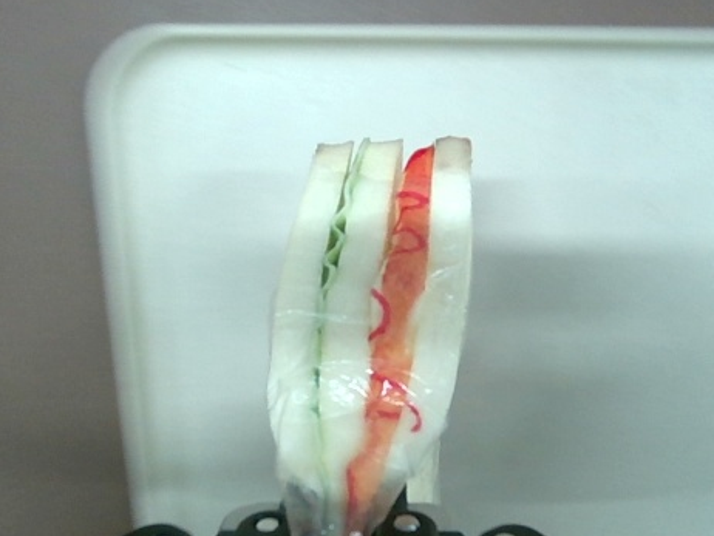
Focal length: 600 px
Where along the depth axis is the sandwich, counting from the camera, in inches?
5.1
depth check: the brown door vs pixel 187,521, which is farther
not in the image
